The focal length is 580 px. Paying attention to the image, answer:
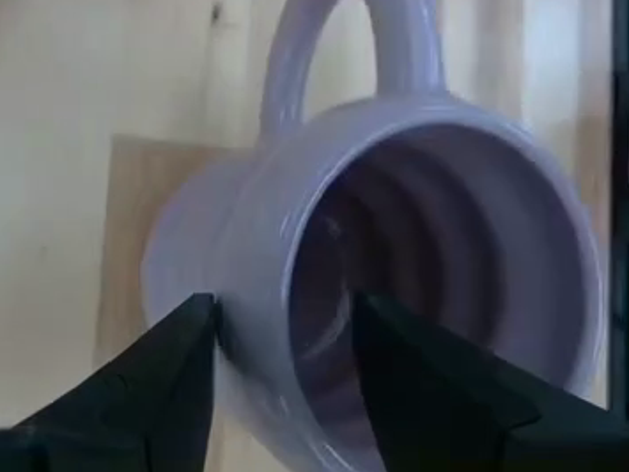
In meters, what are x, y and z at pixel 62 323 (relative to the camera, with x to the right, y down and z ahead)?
(-0.081, 0.028, 0.175)

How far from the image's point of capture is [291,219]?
0.098m

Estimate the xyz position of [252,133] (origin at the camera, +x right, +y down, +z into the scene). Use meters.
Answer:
(-0.023, -0.037, 0.206)

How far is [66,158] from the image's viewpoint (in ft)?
0.580

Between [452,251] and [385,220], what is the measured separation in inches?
0.74

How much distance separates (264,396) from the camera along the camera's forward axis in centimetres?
10.2

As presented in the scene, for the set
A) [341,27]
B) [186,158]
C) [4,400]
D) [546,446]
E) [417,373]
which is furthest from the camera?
[341,27]

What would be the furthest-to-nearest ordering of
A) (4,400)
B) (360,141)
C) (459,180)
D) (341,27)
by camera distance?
1. (341,27)
2. (4,400)
3. (459,180)
4. (360,141)

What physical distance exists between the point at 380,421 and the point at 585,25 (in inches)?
10.07

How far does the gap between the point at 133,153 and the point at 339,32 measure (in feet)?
0.308

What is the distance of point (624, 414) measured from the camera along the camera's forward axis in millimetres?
290

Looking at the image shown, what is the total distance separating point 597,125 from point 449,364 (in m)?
0.247

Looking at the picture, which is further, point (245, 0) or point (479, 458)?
point (245, 0)

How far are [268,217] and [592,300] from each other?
74mm

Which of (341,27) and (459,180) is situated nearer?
(459,180)

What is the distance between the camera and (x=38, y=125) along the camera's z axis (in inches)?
6.81

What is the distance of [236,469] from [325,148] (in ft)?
0.454

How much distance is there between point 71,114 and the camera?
178 millimetres

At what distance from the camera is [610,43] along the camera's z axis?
0.956 ft

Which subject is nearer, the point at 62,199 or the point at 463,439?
the point at 463,439

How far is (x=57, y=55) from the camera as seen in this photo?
17.6 cm

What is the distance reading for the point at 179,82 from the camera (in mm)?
195

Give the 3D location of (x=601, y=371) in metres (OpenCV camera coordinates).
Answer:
(0.128, 0.061, 0.283)
